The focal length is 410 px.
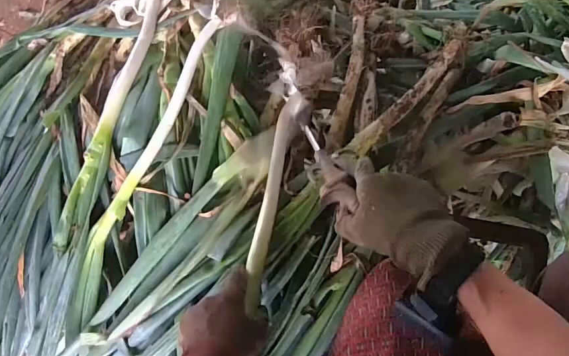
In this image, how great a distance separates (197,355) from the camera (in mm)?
364

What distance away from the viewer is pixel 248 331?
0.391m

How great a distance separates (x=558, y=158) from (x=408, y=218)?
326mm

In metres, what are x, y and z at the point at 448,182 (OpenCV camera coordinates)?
(0.273, 0.006, 0.644)

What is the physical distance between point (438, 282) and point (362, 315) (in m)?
0.118

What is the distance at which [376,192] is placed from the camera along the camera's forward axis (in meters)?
0.412

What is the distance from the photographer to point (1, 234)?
0.551 m

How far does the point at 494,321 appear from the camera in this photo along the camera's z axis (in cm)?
29.8

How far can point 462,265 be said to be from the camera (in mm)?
318

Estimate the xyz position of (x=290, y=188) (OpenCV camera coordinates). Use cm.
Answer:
(0.8, 1.4, 54.2)

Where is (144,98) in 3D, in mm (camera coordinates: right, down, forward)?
(-218, -127, 612)

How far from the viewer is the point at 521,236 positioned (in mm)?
568

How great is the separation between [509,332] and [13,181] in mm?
725

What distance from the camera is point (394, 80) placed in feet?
2.273

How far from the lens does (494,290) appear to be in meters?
0.300
